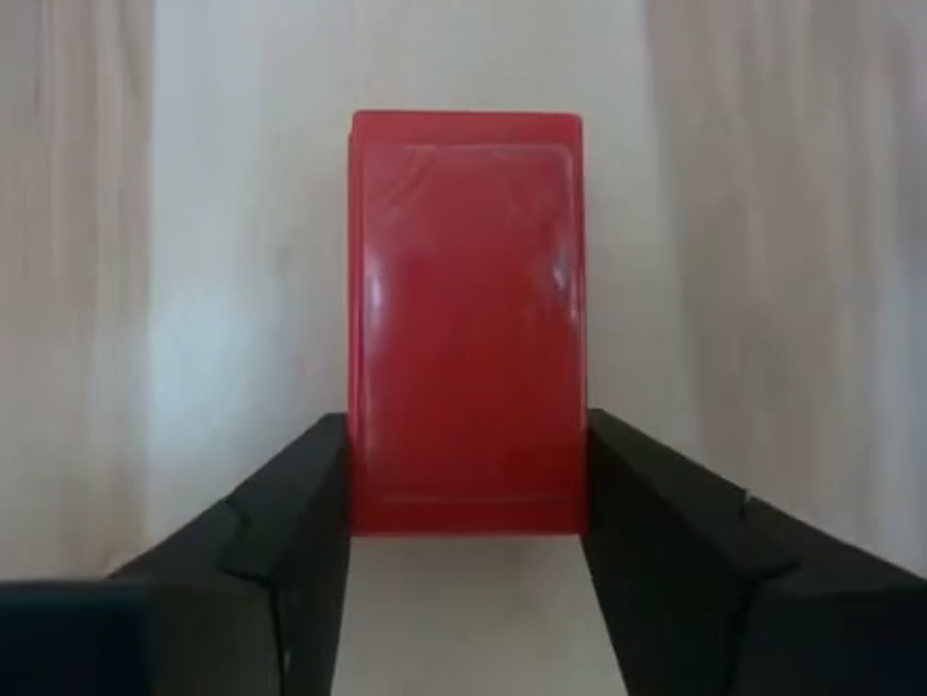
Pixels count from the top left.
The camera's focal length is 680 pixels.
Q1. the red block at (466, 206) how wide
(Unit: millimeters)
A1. About 33 mm across.

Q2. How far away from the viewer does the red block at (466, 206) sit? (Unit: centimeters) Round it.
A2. Roughly 10 cm.

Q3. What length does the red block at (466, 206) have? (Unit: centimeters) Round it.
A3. Maybe 6 cm.

